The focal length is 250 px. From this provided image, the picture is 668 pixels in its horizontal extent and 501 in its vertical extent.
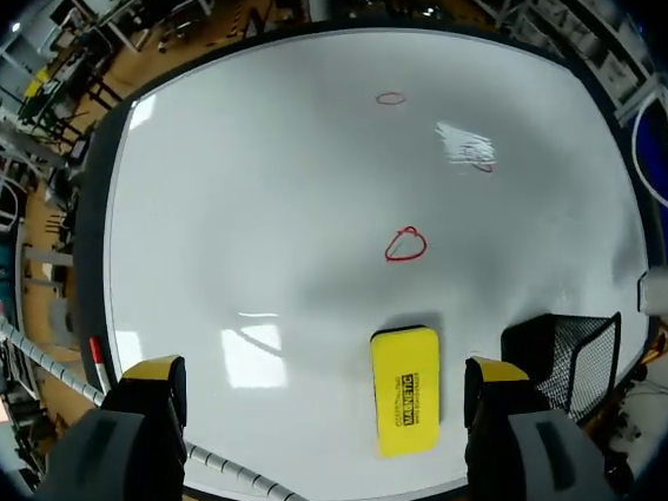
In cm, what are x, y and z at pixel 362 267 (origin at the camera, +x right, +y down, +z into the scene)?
(2.3, 1.3, 19.8)

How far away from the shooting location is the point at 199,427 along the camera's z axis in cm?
18.2

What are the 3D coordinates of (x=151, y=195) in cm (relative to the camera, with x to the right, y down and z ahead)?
(-21.0, -6.5, 22.5)

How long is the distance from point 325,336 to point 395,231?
102 mm

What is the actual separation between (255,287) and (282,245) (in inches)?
1.66

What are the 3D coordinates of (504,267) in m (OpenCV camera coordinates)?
(0.157, 0.014, 0.189)

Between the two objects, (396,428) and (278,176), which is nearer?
(396,428)

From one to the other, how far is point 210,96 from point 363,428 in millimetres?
401

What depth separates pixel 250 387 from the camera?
0.617 feet

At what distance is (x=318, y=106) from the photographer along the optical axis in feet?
0.739

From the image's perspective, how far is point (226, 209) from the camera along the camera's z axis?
214mm

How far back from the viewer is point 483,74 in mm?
225

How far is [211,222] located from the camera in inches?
8.41

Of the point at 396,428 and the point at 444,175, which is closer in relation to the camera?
the point at 396,428

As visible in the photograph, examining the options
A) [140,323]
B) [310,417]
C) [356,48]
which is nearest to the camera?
[310,417]

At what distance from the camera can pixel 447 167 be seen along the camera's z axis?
0.679ft

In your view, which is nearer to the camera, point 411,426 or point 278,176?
point 411,426

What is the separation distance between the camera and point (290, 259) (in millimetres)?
203

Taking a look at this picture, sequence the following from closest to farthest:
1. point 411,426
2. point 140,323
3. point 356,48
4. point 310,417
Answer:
point 411,426, point 310,417, point 140,323, point 356,48

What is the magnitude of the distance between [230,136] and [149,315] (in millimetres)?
211

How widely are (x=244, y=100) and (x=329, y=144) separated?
123mm

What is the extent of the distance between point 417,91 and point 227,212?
237mm

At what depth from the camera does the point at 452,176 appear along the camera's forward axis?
205mm
